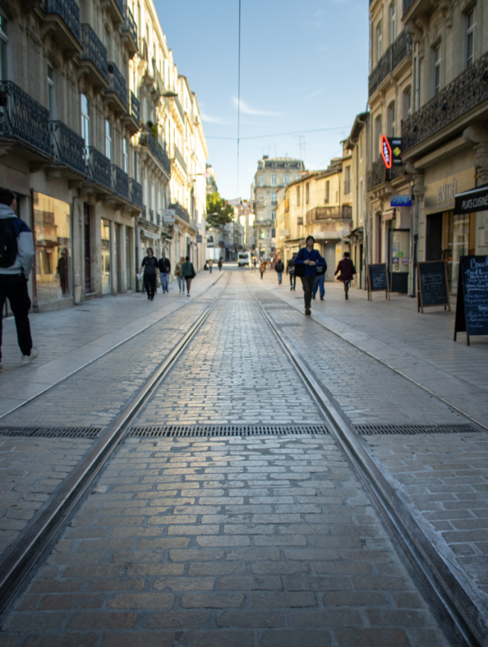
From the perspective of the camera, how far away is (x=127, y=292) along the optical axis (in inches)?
1016

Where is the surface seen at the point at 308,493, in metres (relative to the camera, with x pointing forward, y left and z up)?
(3.30, -0.39, -1.02)

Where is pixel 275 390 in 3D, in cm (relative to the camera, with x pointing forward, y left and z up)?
(598, -34, -73)

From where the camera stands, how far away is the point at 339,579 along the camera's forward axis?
2.43 meters

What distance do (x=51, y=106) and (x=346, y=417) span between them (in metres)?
15.3

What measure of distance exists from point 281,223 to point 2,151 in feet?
203

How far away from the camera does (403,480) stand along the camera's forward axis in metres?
3.45

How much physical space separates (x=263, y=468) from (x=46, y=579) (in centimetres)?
161

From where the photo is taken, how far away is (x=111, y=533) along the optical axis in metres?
2.83

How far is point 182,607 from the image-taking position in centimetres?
225

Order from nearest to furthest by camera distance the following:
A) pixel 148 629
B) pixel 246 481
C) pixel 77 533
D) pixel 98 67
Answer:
pixel 148 629 → pixel 77 533 → pixel 246 481 → pixel 98 67

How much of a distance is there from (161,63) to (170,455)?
126ft

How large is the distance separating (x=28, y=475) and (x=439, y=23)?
18251 millimetres

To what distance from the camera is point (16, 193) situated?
13.6 metres

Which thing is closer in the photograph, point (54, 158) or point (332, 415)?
point (332, 415)

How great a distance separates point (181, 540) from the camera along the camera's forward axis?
2.76 m

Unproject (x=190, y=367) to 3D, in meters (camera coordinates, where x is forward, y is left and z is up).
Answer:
(7.34, 0.71, -0.59)

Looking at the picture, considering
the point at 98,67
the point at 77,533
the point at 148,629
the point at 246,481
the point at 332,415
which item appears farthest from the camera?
the point at 98,67

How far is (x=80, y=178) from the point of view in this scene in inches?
683

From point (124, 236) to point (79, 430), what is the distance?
22.1m

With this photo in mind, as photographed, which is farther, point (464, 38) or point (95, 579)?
point (464, 38)

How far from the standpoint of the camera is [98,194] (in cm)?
2097

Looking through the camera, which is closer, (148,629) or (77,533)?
(148,629)
